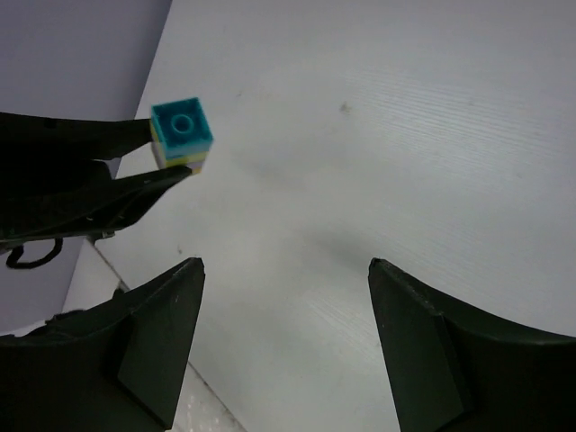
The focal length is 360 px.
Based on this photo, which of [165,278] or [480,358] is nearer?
[480,358]

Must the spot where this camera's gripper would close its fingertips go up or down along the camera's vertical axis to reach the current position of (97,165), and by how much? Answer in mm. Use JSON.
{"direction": "up", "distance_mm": 59}

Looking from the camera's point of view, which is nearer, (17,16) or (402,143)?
(402,143)

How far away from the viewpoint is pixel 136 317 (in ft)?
0.280

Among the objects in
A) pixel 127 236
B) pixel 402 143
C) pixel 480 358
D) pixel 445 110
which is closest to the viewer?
pixel 480 358

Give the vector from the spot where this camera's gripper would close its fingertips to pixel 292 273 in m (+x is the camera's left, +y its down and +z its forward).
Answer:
(-0.009, 0.054, 0.307)

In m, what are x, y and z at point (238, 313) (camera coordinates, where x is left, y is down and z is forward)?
(0.067, 0.141, 0.504)

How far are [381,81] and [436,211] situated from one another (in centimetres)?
16.4

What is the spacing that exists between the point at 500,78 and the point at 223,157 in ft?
1.236

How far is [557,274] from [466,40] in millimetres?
237

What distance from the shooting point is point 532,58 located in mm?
318

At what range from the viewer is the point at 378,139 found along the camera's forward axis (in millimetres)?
401

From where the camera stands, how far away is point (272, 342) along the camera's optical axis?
463 millimetres

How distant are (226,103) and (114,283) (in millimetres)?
432

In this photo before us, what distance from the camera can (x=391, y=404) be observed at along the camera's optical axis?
0.363 m

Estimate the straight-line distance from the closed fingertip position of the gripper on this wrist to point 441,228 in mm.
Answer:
256

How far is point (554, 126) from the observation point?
303 mm

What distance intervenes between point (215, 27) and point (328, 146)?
33.3cm

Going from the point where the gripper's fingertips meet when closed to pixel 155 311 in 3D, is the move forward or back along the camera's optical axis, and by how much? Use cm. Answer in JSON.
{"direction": "back", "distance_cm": 5.2}

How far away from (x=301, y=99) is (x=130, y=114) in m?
0.472

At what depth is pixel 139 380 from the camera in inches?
3.43

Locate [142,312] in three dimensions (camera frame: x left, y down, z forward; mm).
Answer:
(36, 25, 89)

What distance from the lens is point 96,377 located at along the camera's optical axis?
6.8 cm

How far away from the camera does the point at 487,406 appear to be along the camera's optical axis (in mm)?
62

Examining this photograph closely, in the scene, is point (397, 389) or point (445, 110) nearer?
point (397, 389)

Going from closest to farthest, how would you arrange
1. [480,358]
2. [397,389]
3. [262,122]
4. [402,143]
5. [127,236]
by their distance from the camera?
[480,358], [397,389], [402,143], [262,122], [127,236]

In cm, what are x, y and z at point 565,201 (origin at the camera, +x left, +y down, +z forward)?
(-23.6, -1.1, 29.4)
